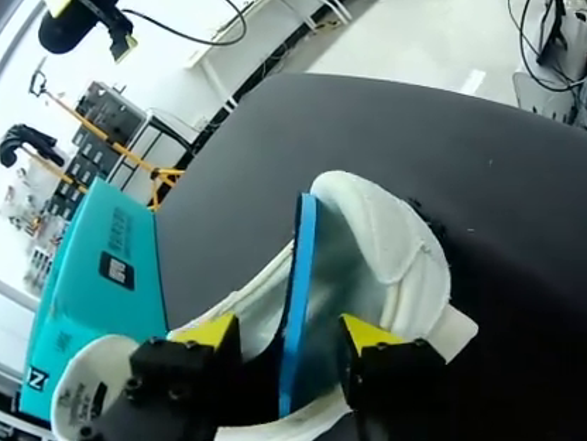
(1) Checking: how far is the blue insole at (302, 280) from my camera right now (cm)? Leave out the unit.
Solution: 9.8
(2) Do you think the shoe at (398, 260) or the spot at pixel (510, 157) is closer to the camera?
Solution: shoe at (398, 260)
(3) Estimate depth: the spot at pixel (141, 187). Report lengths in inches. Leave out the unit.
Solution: 112.8
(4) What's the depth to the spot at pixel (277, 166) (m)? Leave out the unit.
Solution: 0.363
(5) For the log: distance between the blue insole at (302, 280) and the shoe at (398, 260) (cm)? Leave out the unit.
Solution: 3.3
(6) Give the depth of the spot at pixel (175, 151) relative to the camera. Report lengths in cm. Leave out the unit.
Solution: 287.8
